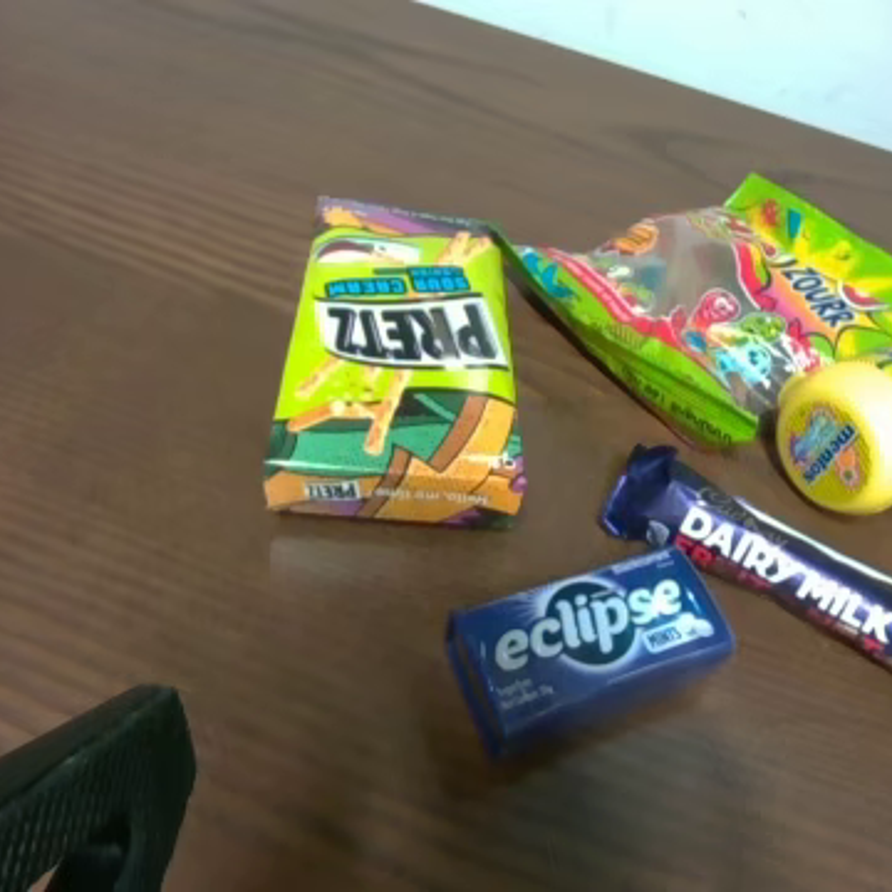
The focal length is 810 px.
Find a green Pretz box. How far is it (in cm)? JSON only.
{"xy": [395, 437], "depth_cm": 24.7}
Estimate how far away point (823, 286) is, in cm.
36.0
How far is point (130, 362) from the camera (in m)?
0.286
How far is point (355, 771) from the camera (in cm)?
21.0
